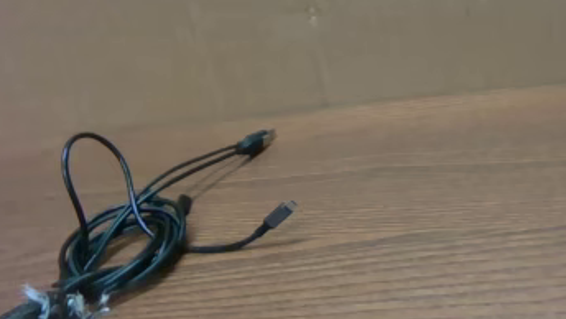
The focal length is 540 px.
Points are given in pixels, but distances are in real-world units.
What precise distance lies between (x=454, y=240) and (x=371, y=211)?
0.267ft

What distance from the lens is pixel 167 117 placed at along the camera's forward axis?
728 mm

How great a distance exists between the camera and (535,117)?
0.505m

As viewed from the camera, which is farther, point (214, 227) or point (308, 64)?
point (308, 64)

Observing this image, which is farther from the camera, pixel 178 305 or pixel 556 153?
pixel 556 153

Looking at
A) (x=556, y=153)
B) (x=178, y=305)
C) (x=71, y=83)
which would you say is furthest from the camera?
(x=71, y=83)

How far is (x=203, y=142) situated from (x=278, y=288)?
304mm

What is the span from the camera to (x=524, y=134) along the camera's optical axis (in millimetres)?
483

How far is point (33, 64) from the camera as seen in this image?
74.5 centimetres

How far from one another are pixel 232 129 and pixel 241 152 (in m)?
0.083

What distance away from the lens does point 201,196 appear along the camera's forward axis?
53.5 centimetres

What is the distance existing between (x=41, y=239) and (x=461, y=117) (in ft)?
1.415

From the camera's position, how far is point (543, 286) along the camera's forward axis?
0.321m

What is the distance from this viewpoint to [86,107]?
2.481 feet

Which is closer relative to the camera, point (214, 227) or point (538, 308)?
point (538, 308)

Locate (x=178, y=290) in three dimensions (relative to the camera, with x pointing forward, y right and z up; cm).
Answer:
(41.7, -7.6, -9.7)

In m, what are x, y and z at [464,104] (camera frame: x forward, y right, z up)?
(0.571, 0.202, 0.061)

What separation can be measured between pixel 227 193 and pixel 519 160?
0.272 meters

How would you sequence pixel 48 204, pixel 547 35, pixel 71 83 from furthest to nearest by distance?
pixel 71 83
pixel 48 204
pixel 547 35

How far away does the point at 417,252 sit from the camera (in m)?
0.381

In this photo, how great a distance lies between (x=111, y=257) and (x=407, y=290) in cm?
26.0

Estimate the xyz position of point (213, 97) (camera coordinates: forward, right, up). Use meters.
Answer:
(0.695, -0.086, 0.080)

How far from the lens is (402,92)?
619 millimetres
